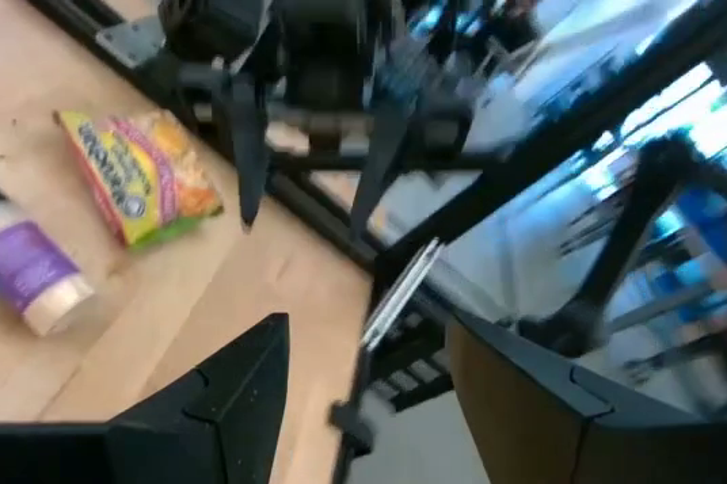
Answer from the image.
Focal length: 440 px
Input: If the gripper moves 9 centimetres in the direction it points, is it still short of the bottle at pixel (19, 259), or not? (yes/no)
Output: yes
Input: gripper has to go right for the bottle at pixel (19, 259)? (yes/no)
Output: no
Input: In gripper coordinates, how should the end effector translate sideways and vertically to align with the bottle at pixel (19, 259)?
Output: left: 20.7 centimetres and down: 4.7 centimetres
